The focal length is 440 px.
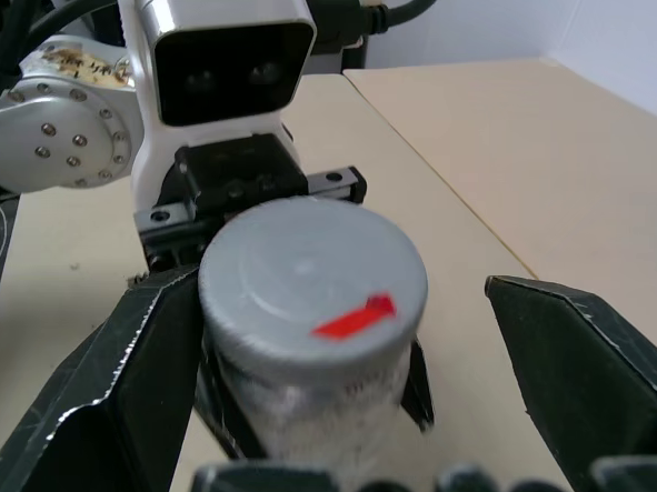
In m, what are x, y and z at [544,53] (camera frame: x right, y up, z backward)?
(0.390, 0.349, -0.795)

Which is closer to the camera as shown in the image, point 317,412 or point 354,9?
point 317,412

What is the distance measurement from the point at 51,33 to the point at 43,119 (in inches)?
1.87

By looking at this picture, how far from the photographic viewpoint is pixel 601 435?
0.219ft

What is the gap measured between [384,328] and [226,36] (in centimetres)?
7.7

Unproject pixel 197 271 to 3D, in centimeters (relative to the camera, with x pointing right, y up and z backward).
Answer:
(-2.9, -0.6, -9.6)

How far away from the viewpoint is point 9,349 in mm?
258

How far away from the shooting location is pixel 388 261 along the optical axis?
0.10 metres

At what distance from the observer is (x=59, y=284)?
0.975ft

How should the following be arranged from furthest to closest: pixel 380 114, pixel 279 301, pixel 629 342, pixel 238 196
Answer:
1. pixel 380 114
2. pixel 238 196
3. pixel 279 301
4. pixel 629 342

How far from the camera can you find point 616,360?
0.209ft

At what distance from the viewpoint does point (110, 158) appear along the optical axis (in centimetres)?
19.5

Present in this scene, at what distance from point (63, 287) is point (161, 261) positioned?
0.709 feet

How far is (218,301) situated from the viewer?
8.6 centimetres

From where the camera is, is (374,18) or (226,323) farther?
(374,18)

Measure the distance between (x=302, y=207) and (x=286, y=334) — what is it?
0.04 m

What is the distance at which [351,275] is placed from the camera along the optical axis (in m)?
0.09

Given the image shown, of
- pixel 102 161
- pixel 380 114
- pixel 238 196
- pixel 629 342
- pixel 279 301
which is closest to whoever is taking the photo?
pixel 629 342

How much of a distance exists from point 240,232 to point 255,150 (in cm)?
4.6

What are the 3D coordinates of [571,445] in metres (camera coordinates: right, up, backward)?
(0.041, -0.033, -0.074)

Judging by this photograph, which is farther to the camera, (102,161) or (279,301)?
(102,161)

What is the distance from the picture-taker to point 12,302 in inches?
11.09

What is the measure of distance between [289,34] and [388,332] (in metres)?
0.08
